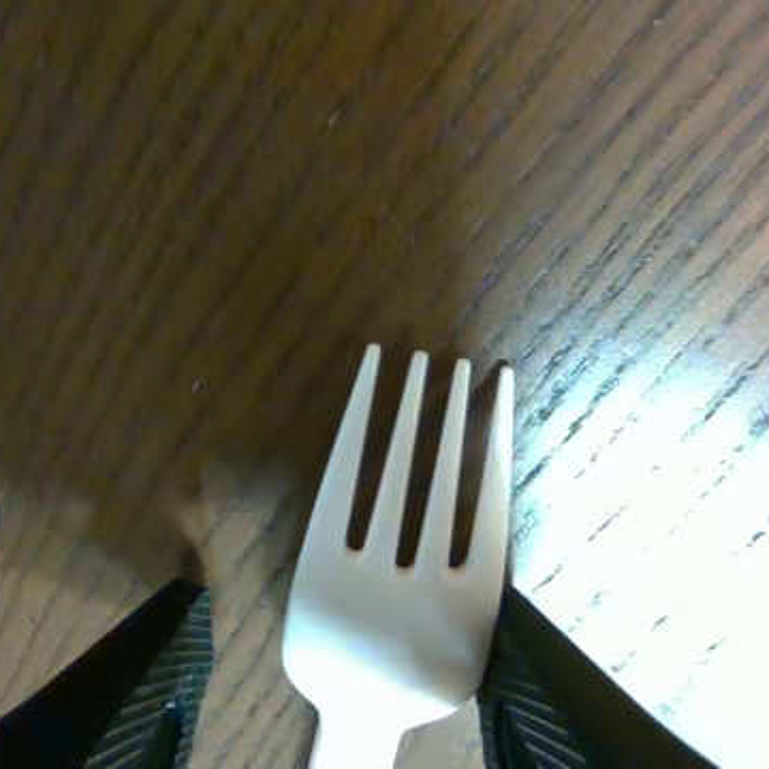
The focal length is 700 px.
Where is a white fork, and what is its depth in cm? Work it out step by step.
Position in the image: (385, 622)
Edge pixels: (304, 547), (501, 586)
Size in the image = √((501 - 304)² + (586 - 547)²) = 201 px
Physical size ≈ 2.5 cm
Distance = focal length · physical size / size in the image = 700 · 2.5 / 201 = 8.7 cm
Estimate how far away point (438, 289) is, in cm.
7.6
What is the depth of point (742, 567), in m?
0.09
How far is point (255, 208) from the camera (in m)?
0.07
